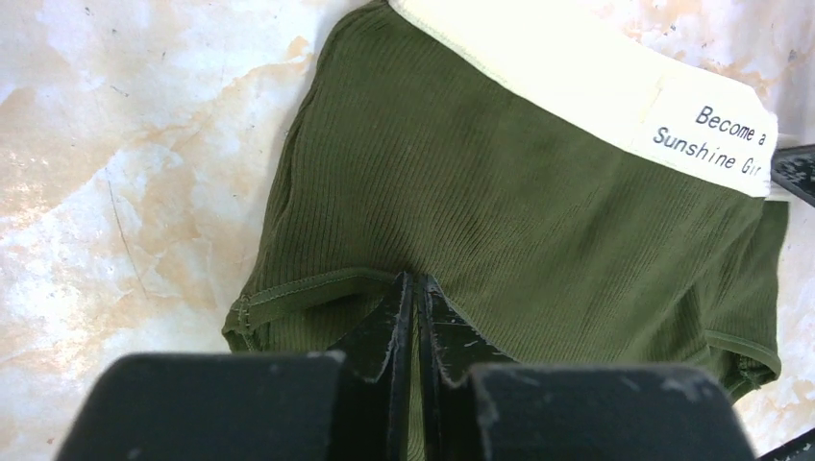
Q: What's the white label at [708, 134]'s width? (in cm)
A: about 3.7 cm
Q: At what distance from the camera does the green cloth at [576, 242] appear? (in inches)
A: about 6.8 in
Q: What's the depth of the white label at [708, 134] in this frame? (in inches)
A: about 6.6 in
